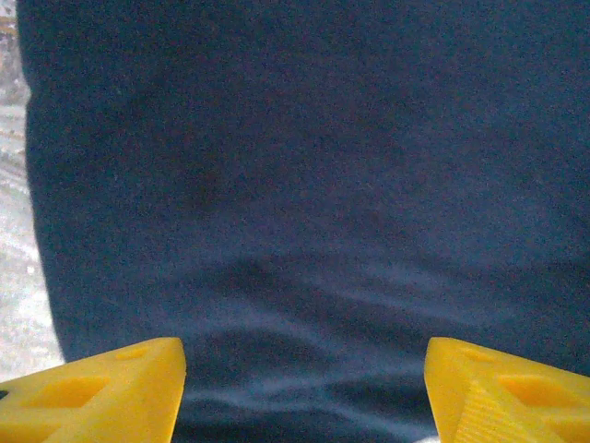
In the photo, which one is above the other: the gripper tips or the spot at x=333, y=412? The gripper tips appear above the spot at x=333, y=412 in the photo.
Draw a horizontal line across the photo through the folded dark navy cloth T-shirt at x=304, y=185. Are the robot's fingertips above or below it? In the photo, the robot's fingertips are below the folded dark navy cloth T-shirt at x=304, y=185.
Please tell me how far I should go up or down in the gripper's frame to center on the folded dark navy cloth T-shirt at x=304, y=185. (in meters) It's 0.028 m up.
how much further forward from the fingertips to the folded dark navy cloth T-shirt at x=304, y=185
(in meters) It's 0.054 m.
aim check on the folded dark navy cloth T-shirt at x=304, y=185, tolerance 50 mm Yes
